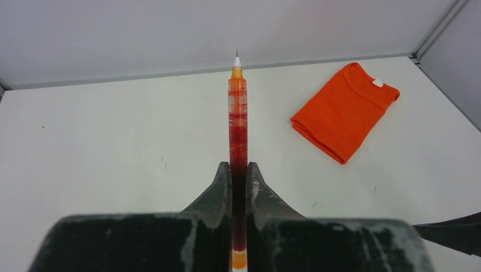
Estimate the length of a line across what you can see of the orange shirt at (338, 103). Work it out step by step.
Actual size ≈ 15.0 cm
Edge pixels: (320, 89), (370, 128)
Size in the image = √((370 − 320)² + (128 − 89)²) = 63 px
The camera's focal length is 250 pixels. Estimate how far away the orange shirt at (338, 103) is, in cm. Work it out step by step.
Depth = focal length × actual size / size in the image = 250 × 15.0 / 63 = 59.5 cm
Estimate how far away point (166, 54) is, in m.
0.602
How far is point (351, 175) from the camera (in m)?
0.505
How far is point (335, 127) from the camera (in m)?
0.556
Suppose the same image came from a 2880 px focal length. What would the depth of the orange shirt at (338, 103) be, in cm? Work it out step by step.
Depth = focal length × actual size / size in the image = 2880 × 15.0 / 63 = 685.7 cm
